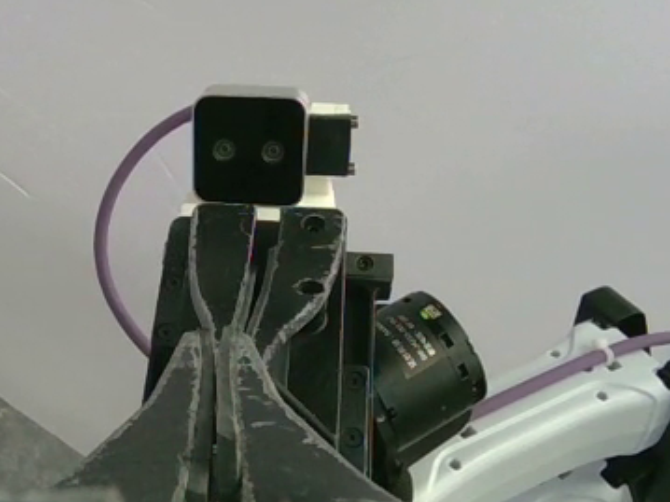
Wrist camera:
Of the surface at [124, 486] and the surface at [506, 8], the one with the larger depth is the surface at [506, 8].
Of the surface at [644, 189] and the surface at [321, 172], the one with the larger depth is the surface at [644, 189].
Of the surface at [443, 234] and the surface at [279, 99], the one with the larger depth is the surface at [443, 234].
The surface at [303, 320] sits 22.1 cm from the camera.
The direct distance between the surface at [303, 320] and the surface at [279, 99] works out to 10.3 cm.
